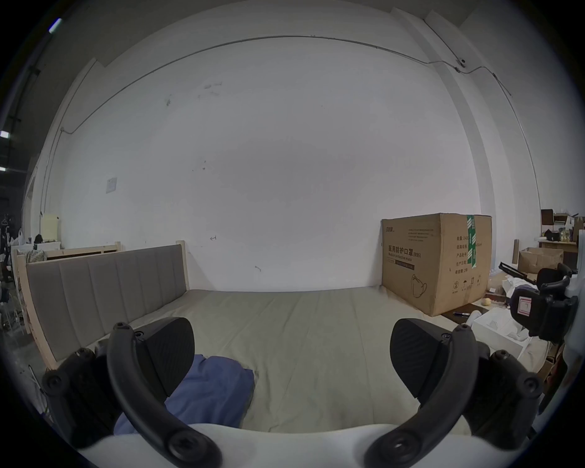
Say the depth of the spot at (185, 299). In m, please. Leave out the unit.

0.99

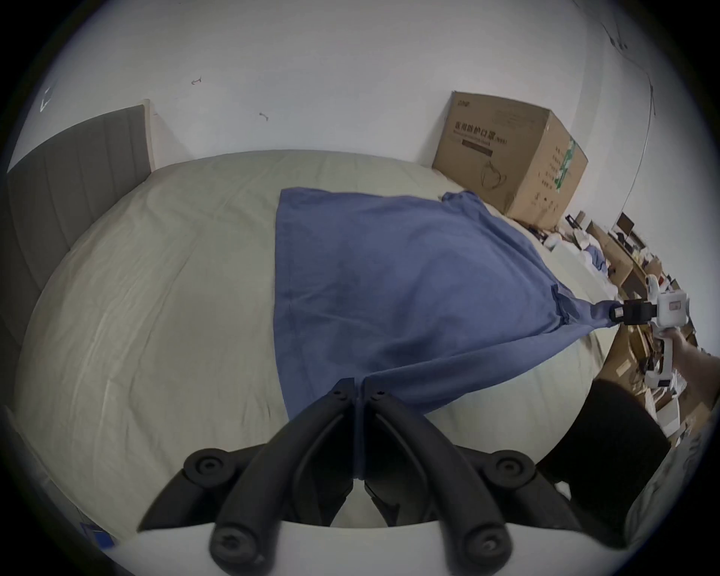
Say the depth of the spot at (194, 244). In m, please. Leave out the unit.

0.26

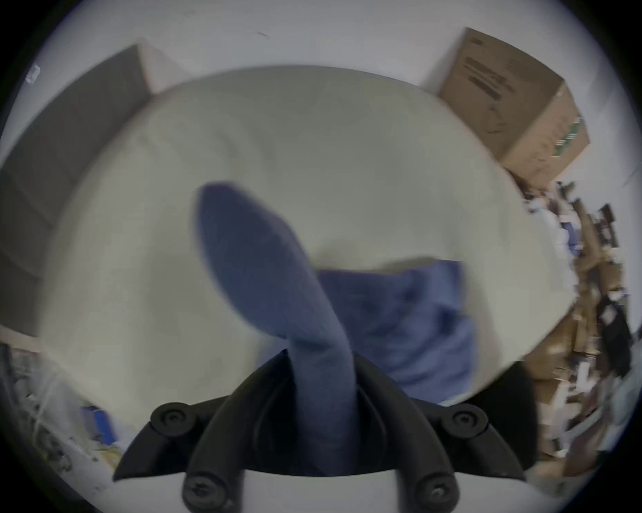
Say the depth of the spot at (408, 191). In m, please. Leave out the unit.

0.31

